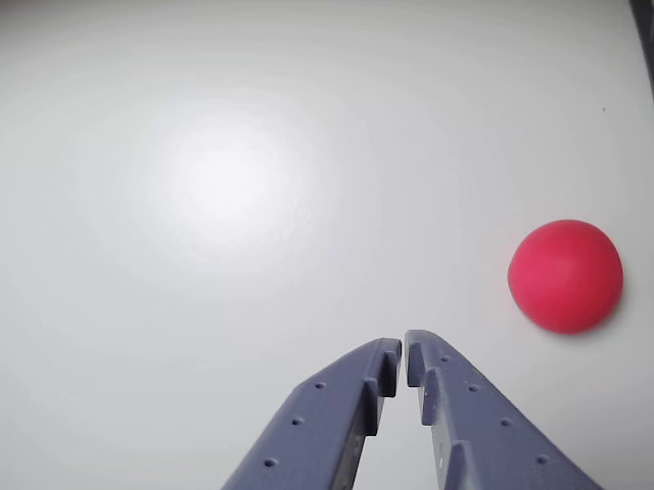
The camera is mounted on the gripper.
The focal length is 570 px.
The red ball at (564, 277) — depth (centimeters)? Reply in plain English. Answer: 25.2 centimetres or so.
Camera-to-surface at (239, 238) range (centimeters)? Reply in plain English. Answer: 29.8 centimetres, roughly.
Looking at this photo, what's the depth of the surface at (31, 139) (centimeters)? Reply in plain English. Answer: About 30.1 centimetres.
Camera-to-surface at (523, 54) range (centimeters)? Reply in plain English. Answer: The camera is 30.6 centimetres from the surface at (523, 54).
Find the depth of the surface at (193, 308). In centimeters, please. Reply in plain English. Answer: Its depth is about 29.5 centimetres.
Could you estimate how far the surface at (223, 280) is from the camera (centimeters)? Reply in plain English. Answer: It's about 29.7 centimetres away.
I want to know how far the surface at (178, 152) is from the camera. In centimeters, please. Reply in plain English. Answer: About 30.2 centimetres.
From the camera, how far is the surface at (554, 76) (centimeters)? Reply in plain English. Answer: Somewhere near 30.5 centimetres.
